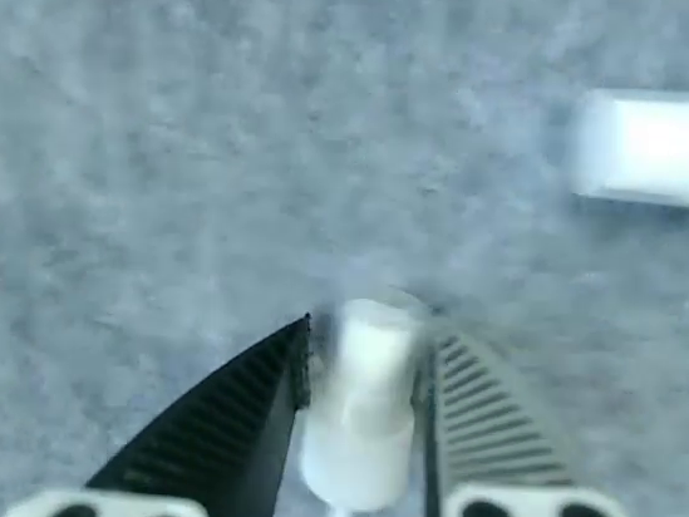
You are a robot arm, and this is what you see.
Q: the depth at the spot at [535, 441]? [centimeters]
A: I'd say 8.8 centimeters.
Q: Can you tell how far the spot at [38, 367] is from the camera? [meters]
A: The camera is 0.123 meters from the spot at [38, 367].
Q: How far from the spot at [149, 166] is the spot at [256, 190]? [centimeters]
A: Best guess: 2.0 centimeters.
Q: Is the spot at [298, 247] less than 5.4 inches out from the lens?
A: yes
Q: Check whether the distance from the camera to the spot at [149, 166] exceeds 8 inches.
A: no
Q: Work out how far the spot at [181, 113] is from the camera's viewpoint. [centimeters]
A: 9.7 centimeters.
